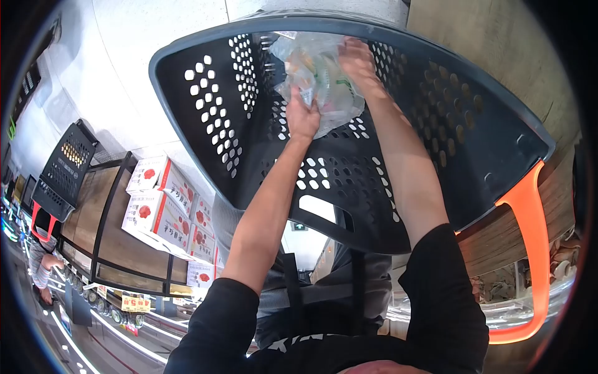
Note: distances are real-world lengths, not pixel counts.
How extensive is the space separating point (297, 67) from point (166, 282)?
1.803 metres

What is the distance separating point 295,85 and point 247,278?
387 millimetres

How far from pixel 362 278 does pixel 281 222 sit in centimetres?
25.0

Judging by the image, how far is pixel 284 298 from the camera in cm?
40.4

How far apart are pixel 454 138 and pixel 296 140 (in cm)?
30.6

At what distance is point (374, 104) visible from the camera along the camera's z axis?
29.4 cm

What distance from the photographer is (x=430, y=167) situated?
0.226 metres

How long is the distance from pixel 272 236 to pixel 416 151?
264mm

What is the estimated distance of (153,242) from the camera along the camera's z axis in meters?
1.128

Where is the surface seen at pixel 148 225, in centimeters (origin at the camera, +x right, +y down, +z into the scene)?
(-79.9, 21.1, 79.5)

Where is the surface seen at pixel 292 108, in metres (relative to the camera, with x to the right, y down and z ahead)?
(-0.007, -0.173, 0.397)

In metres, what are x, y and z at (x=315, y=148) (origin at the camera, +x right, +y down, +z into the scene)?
(0.054, -0.105, 0.511)

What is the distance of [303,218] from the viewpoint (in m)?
0.420

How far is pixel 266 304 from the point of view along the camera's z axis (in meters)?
0.404

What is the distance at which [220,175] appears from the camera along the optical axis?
0.351m

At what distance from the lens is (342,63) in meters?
0.332

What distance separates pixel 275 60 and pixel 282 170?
1.337 ft

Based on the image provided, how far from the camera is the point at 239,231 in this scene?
29.2cm
